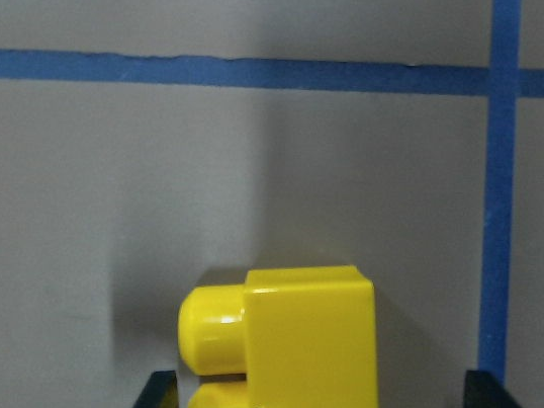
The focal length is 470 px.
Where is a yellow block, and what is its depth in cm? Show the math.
Pixel: (295, 328)
Edges: (188, 364), (375, 357)
Size in pixels = √((375 − 188)² + (364 − 357)²) = 187 px
Actual size ≈ 5.7 cm
Distance = focal length × actual size / size in pixels = 470 × 5.7 / 187 = 14.3 cm
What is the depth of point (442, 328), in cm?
16.6
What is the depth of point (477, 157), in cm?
16.5
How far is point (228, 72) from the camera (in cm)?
16.0
